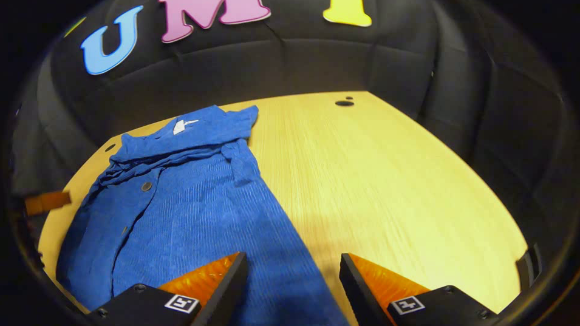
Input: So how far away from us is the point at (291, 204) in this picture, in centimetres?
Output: 22.8 cm.
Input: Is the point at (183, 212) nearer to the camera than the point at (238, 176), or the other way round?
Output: The point at (183, 212).
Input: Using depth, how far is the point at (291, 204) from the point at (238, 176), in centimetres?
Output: 8.7 cm.
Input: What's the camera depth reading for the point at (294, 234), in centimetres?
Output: 18.5 cm.
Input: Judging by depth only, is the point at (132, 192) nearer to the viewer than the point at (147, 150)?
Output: Yes.
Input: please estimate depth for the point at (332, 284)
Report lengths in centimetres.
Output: 13.7 cm.
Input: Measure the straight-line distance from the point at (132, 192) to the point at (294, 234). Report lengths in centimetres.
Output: 30.1 cm.
